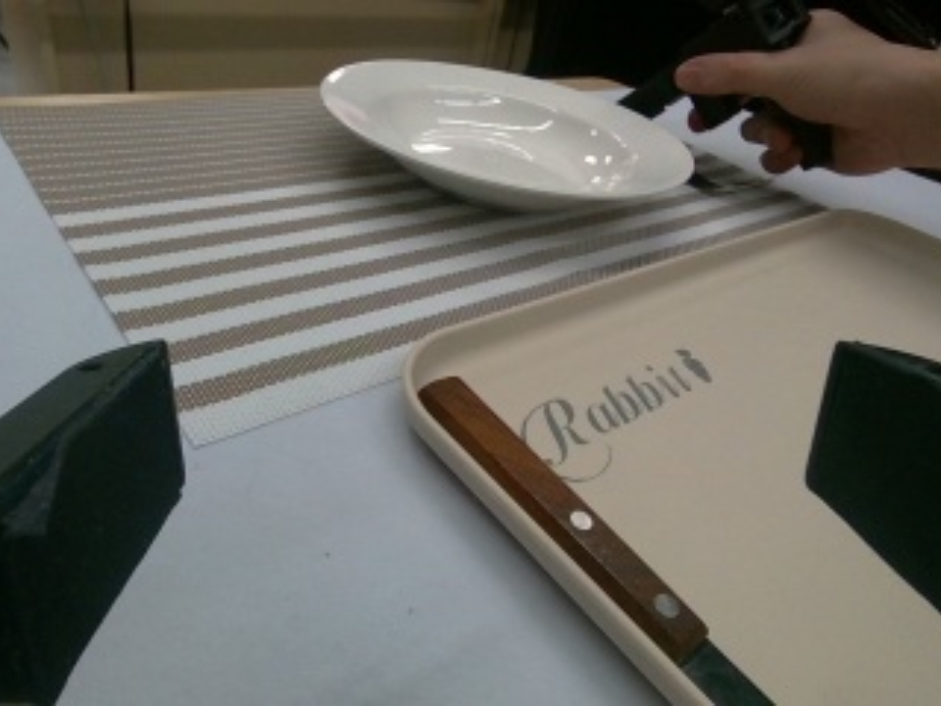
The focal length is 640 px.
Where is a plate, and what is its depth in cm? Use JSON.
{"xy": [519, 142], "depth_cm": 42.1}
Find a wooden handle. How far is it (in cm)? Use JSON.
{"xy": [516, 466], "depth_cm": 17.3}
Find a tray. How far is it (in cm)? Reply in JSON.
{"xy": [648, 375], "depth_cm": 24.0}
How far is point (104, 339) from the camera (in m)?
0.210
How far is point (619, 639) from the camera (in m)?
0.141
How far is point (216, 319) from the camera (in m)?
0.228
